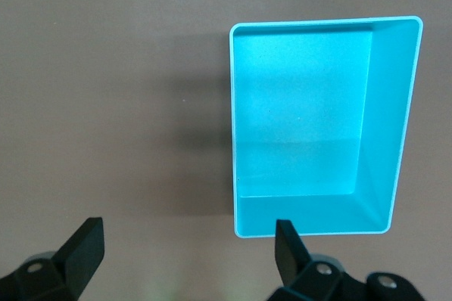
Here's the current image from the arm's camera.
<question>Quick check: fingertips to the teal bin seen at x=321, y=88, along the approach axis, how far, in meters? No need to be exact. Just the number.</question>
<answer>0.33</answer>
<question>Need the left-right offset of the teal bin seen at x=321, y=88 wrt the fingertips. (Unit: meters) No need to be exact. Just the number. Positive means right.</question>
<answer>0.20</answer>
